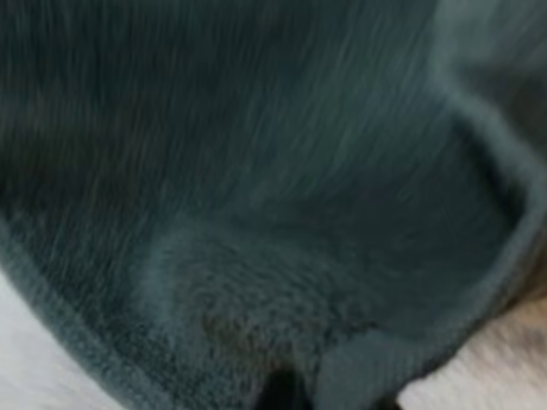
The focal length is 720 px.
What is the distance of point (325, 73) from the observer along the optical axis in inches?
5.88

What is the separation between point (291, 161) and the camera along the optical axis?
0.508 ft

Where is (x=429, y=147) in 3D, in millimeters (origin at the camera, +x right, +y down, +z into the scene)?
(31, -11, 145)

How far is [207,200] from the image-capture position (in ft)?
0.533

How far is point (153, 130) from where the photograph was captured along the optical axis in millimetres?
164

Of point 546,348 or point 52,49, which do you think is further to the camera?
point 546,348

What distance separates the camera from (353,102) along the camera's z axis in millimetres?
148

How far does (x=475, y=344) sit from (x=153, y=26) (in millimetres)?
127

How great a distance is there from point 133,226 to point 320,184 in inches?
1.85

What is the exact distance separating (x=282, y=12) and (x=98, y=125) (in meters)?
0.050

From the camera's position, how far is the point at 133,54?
160 millimetres

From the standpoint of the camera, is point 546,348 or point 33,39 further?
point 546,348

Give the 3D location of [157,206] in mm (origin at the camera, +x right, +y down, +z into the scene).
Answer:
(-27, 0, 168)

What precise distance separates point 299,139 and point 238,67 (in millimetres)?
20

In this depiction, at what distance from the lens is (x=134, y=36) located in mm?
158

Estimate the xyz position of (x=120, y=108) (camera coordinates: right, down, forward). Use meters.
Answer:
(-0.034, -0.021, 0.164)

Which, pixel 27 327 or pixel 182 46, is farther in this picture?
pixel 27 327

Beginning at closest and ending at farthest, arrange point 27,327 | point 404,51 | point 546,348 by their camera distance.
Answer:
point 404,51 → point 546,348 → point 27,327

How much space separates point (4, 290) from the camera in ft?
0.847

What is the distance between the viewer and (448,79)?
141 mm

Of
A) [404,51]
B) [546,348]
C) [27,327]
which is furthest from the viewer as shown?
[27,327]

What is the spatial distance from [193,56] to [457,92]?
0.056 metres
